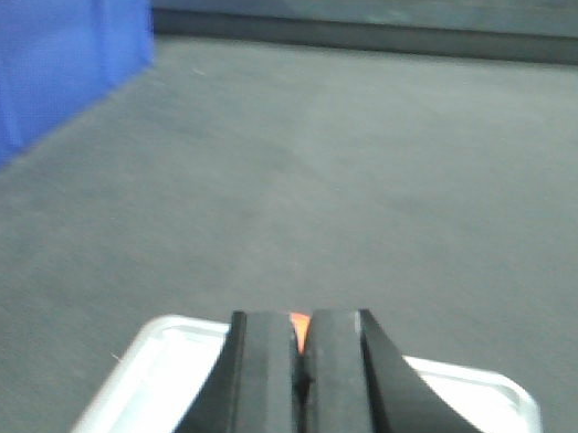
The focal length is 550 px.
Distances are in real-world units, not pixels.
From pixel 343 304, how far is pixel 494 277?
0.119 m

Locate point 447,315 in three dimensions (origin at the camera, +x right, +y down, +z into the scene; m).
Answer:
(0.108, 0.067, 0.376)

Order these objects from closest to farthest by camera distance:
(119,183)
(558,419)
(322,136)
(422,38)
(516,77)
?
(558,419)
(119,183)
(322,136)
(516,77)
(422,38)

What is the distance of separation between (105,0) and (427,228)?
474 millimetres

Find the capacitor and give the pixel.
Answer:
[301,329]

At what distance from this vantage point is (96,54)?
66.2 cm

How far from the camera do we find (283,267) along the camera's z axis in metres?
0.416

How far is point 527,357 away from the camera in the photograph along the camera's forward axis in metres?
0.346

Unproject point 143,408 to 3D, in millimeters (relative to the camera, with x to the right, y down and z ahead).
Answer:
(-81, 107, 311)

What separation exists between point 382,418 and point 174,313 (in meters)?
0.317

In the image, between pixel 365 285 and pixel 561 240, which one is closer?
pixel 365 285

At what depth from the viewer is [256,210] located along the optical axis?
18.96 inches

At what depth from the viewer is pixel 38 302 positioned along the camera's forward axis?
38.3 centimetres

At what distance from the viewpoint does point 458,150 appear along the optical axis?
0.579m

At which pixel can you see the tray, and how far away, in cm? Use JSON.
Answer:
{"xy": [153, 384], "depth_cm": 32.4}

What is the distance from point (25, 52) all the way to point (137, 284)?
11.65 inches

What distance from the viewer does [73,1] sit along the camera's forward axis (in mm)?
600

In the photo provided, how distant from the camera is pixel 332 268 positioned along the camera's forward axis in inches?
16.34

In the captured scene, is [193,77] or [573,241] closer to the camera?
[573,241]
